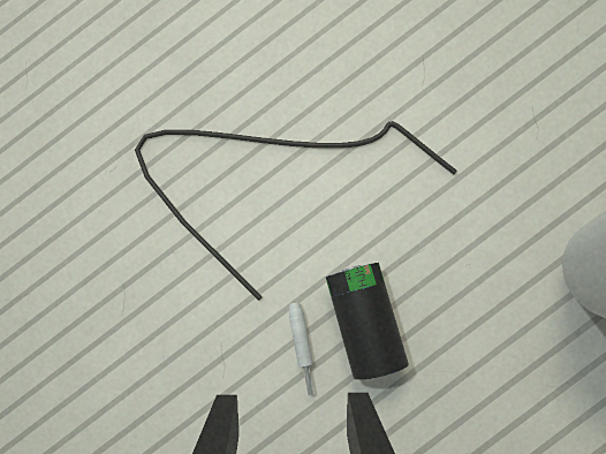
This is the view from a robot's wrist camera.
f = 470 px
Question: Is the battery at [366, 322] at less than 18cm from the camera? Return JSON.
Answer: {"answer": false}

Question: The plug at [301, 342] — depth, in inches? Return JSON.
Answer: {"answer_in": 11.2}

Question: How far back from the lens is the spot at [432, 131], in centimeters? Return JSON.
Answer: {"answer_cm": 30.3}

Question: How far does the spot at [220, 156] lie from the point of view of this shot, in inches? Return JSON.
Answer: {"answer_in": 12.4}

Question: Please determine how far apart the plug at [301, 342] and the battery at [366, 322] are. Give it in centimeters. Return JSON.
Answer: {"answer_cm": 4.8}

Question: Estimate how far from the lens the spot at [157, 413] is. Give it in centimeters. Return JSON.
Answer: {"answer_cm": 29.6}

